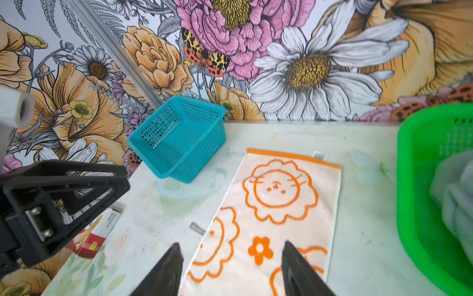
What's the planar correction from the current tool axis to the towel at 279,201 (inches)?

Right by 4.4 in; down by 6.5 in

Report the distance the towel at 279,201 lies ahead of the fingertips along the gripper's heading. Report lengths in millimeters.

228 mm

